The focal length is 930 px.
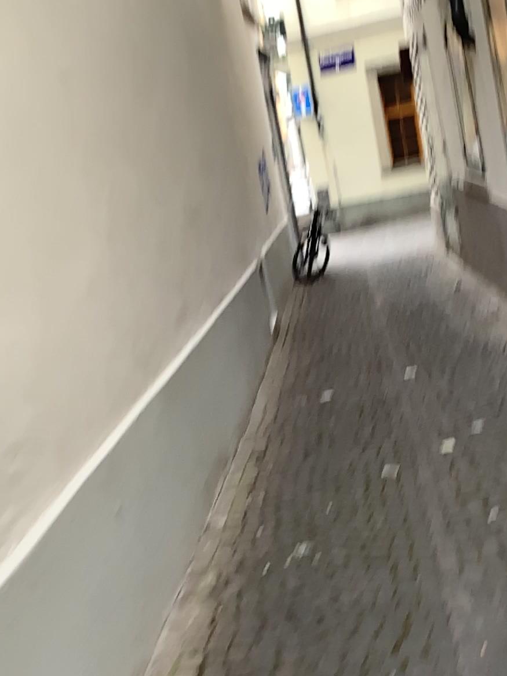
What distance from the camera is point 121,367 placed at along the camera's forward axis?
11.3 feet

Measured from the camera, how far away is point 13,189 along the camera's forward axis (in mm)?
2665

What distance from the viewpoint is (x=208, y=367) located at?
4692 mm

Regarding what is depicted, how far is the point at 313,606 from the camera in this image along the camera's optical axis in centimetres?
319

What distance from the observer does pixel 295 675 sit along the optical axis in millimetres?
2763

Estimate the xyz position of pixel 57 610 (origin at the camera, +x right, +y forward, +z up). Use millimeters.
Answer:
(-500, 2350, -694)

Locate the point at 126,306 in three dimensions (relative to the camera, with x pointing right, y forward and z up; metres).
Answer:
(-0.50, 3.65, 0.12)

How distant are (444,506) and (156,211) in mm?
1905

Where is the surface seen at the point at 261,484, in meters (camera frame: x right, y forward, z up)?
(0.04, 4.54, -0.72)

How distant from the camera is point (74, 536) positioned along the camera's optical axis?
8.46 feet

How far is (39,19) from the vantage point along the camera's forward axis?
10.2 feet

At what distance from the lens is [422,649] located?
279 cm

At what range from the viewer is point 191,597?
3.39m
